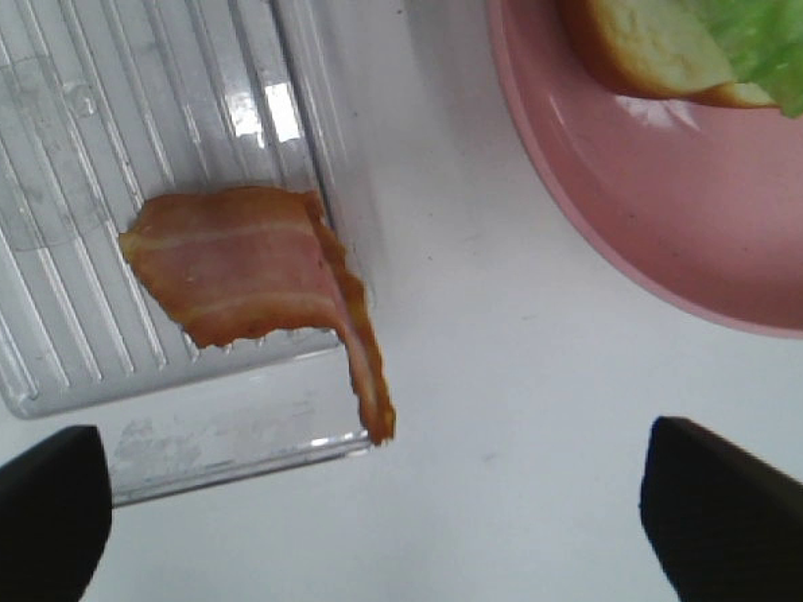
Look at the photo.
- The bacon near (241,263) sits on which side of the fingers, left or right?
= left
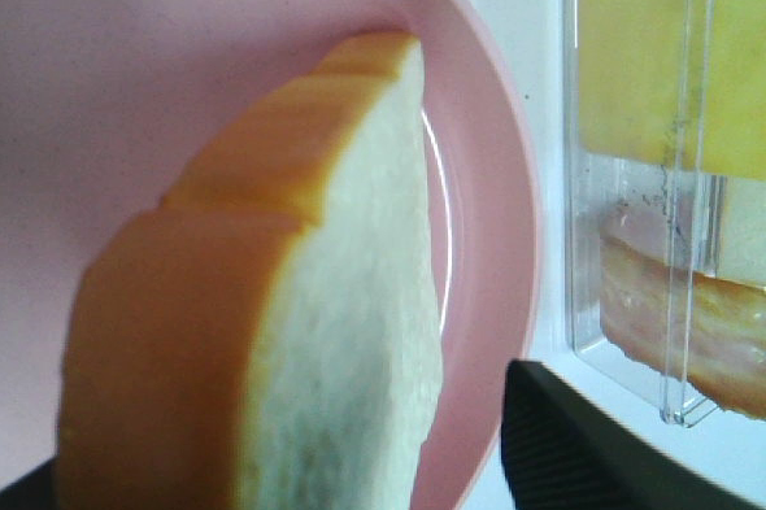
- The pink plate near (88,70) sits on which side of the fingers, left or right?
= left
